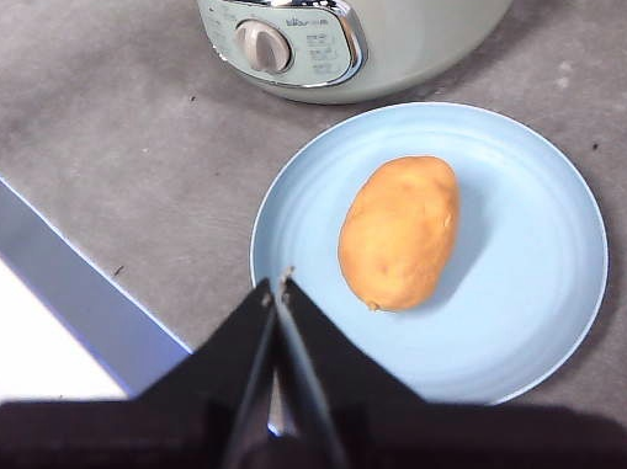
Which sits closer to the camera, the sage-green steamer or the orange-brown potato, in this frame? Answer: The orange-brown potato
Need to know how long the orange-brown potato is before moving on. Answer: About 3.7 in
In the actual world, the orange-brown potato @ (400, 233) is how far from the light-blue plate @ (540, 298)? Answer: About 3.5 in
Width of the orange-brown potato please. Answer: About 2.4 in
